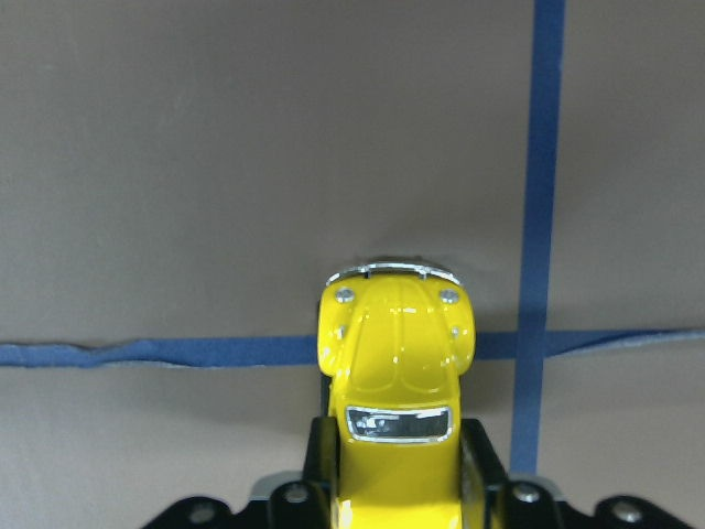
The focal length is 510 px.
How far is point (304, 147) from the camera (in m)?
0.16
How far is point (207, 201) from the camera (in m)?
0.16
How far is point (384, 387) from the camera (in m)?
0.14
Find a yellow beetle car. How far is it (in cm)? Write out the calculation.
Pixel: (394, 320)
Opposite edges: (329, 395), (459, 395)
Span in pixels = 459 - 329 = 130 px
Physical span: about 3.7 cm
Depth = focal length * physical span / span in pixels = 510 * 3.7 / 130 = 14.5 cm
